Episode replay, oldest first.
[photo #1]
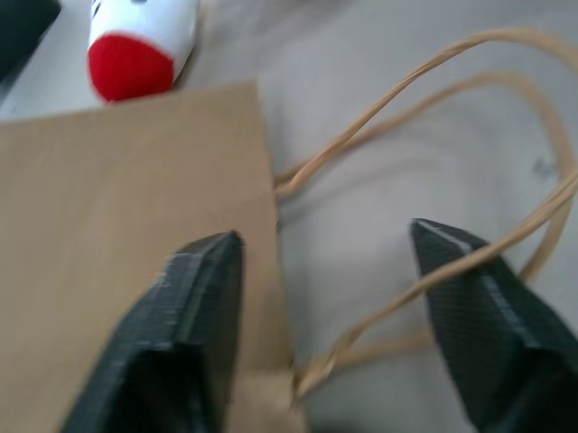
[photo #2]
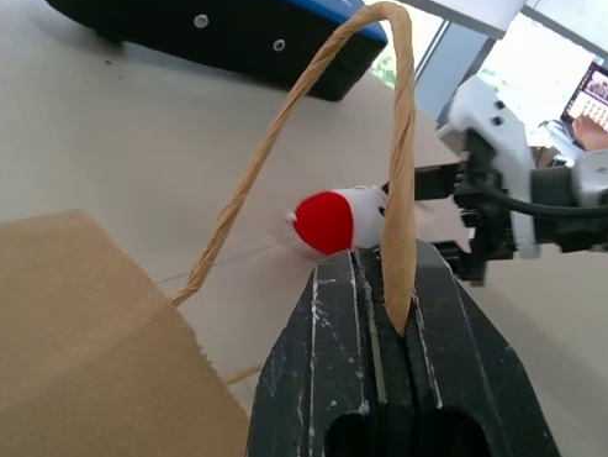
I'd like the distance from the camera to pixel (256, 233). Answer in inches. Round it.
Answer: 14 inches
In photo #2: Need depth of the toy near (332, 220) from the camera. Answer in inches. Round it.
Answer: 13 inches
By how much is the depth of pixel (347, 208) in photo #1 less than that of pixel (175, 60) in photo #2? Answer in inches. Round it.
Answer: 14 inches
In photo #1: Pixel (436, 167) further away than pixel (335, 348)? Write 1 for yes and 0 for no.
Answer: 1
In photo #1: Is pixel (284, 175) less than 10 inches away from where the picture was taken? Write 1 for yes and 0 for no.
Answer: 1
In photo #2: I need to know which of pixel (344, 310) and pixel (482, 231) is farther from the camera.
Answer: Pixel (482, 231)
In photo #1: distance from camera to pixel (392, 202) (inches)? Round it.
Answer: 5 inches
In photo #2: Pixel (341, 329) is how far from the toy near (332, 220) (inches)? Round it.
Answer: 10 inches
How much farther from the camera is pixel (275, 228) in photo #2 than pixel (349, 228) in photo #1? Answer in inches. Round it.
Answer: 9 inches
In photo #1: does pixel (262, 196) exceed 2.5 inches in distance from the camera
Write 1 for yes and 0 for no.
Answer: 1
